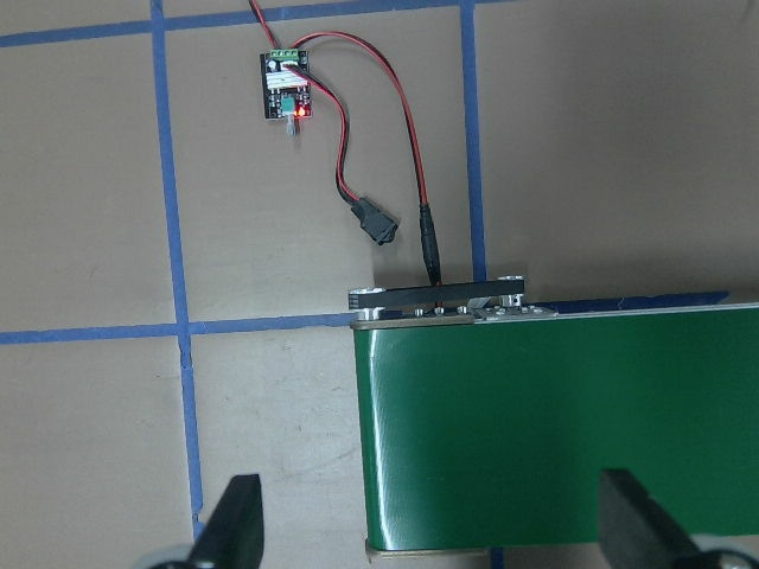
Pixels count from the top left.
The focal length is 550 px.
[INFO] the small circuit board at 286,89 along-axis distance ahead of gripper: 27.8 cm
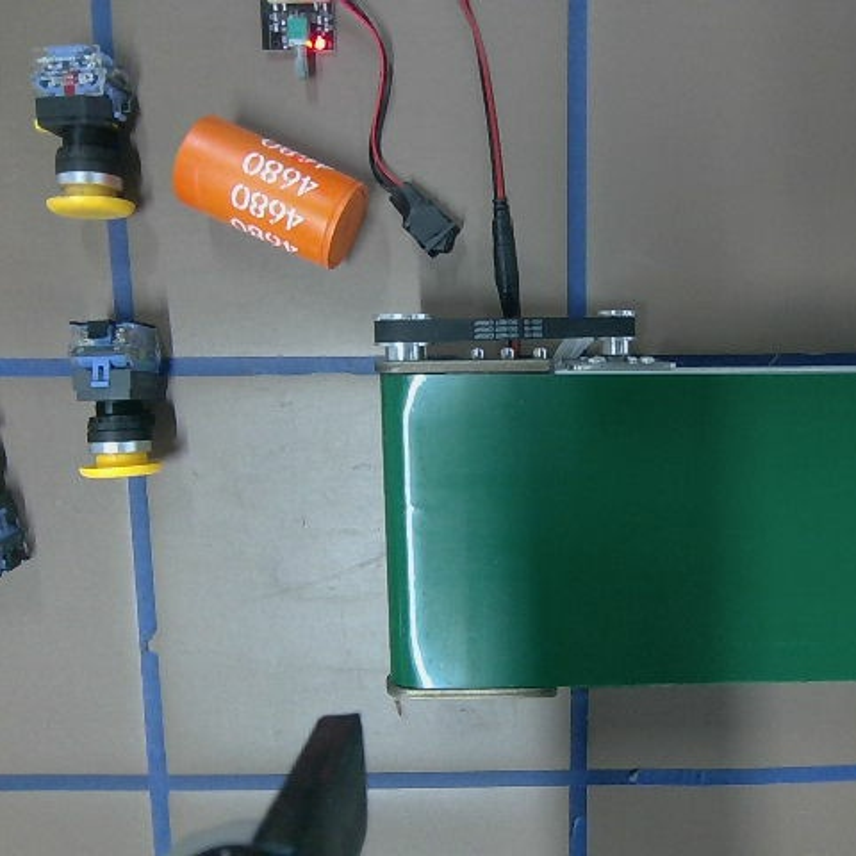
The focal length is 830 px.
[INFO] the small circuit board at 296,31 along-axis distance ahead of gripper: 27.4 cm
